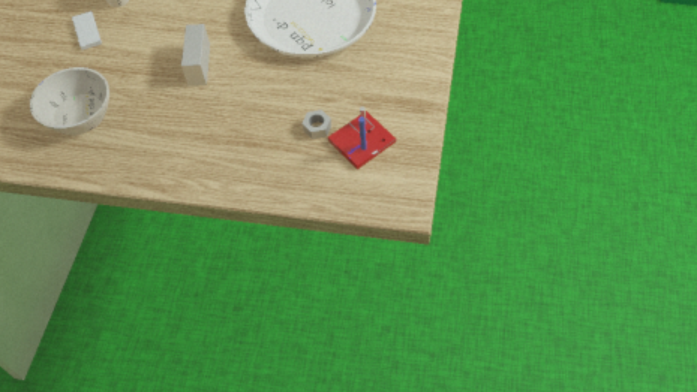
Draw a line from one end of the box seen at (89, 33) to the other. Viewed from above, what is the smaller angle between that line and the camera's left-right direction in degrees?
68
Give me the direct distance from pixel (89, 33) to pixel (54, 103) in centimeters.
12.5
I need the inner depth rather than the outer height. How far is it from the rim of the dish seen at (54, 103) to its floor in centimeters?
3.5
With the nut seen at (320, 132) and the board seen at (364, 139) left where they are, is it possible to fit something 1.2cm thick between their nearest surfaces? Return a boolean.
false
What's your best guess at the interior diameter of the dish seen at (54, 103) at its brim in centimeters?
9.2
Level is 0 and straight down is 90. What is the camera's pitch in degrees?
59
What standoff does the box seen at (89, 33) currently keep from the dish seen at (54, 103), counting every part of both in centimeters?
7.0
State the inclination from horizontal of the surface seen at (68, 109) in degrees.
1
